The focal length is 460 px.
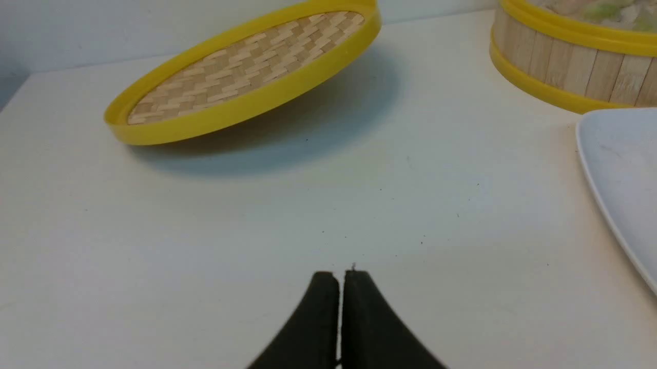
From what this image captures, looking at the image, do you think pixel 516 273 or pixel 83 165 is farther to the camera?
pixel 83 165

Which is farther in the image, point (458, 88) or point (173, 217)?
point (458, 88)

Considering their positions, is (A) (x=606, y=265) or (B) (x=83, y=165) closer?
(A) (x=606, y=265)

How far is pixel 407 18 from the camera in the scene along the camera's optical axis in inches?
22.18

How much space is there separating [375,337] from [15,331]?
0.952 ft

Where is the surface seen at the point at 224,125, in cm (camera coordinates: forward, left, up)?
(32.3, 7.4, 4.5)

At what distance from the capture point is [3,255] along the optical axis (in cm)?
33.3

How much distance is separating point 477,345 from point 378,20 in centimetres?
25.9

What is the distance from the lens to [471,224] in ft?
1.020

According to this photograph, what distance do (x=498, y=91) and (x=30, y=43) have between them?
20.59 inches

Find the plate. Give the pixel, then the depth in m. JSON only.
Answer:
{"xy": [623, 174], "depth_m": 0.322}

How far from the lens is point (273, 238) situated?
0.318m

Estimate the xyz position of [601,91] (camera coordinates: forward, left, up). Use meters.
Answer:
(0.369, -0.215, 0.078)

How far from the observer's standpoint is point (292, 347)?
3.10 inches

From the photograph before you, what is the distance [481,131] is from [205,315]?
25.8 centimetres

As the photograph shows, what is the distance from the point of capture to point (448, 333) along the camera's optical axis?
0.254 meters

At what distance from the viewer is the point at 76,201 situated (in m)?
0.370

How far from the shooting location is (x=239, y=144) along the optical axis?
0.405 m
